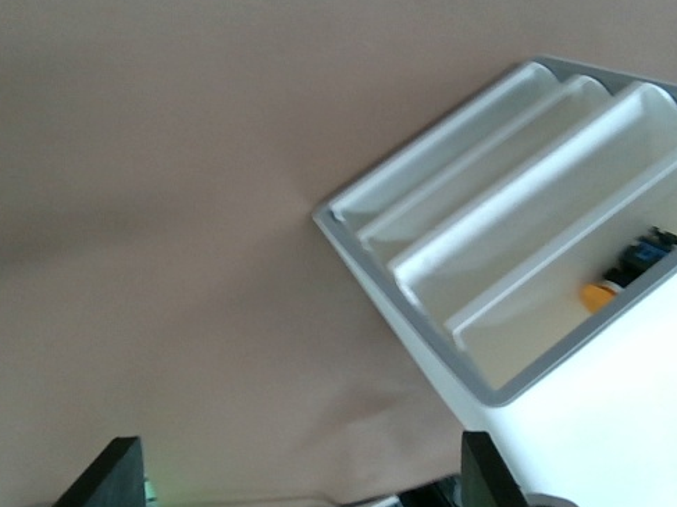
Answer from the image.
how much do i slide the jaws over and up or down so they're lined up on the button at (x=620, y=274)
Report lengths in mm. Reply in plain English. The move is 212 millimetres to the right and 19 millimetres up.
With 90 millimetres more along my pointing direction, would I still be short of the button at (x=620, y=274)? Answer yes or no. yes
